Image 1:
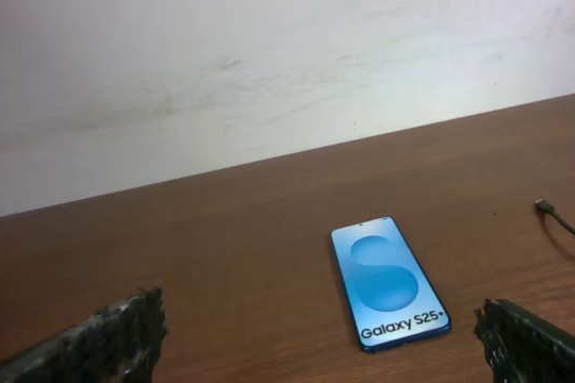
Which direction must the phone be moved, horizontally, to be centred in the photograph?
left

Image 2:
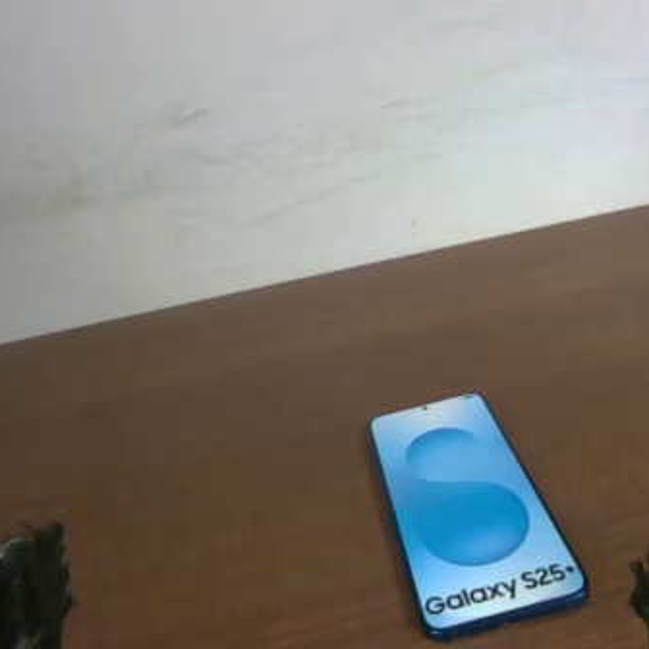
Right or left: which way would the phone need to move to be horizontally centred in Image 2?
left

